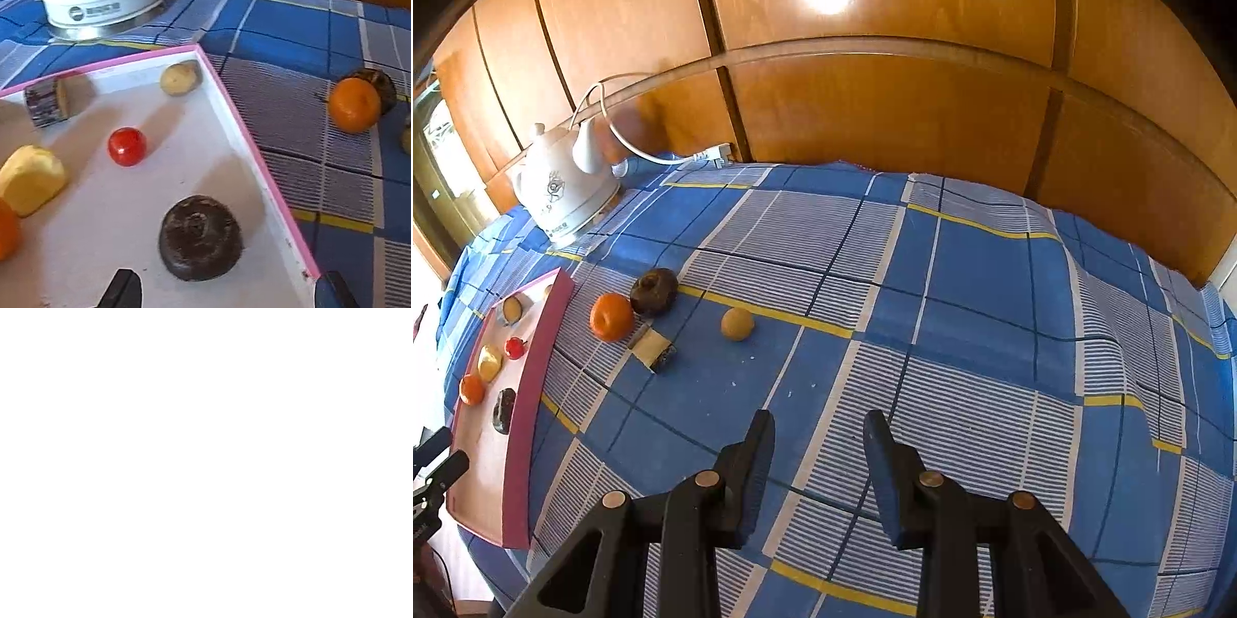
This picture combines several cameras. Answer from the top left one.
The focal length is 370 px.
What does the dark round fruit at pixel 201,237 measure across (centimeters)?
4.2 cm
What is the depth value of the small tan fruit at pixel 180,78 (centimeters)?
27.5 cm
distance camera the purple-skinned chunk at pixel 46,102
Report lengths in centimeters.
24.6 cm
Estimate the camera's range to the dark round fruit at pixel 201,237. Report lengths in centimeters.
18.0 cm
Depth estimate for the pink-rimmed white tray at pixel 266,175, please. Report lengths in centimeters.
20.3 cm
